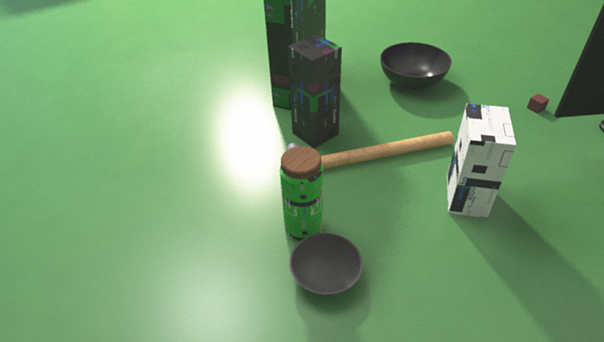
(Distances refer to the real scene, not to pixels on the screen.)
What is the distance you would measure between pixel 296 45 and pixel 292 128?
182mm

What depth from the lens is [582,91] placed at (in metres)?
0.735

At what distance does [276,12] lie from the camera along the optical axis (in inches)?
32.35

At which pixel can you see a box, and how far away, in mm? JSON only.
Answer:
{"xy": [479, 159], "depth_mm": 651}

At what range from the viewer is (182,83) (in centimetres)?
105.8

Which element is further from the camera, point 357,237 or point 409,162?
point 409,162

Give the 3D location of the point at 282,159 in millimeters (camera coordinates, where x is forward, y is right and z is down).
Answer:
(619, -27, -15)

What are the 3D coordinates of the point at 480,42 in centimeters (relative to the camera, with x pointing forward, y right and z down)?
(116.6, 47.1, -34.0)

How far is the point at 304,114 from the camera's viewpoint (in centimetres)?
83.6

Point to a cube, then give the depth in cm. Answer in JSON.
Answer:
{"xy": [538, 103], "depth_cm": 92.2}

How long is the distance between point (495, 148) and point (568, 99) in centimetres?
22.4

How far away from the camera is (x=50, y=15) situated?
53.86 inches

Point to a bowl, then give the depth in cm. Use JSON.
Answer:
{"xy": [414, 65], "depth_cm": 106.4}

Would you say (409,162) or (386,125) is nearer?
(409,162)

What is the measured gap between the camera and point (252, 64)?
3.659ft

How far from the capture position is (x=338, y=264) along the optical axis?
0.666m

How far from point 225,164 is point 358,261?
336mm

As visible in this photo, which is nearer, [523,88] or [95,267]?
[95,267]

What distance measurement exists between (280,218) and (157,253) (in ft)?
0.668

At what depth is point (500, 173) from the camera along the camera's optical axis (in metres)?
0.660
